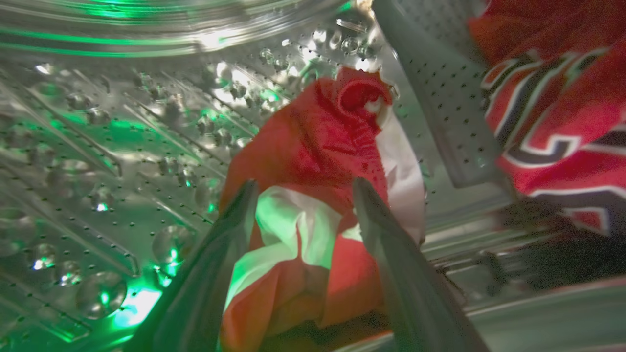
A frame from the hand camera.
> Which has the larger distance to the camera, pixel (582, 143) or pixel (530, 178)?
Pixel (530, 178), I'd say.
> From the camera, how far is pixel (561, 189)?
I'd say 4.5 in.
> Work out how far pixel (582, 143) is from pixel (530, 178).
About 1.1 in, straight-line.
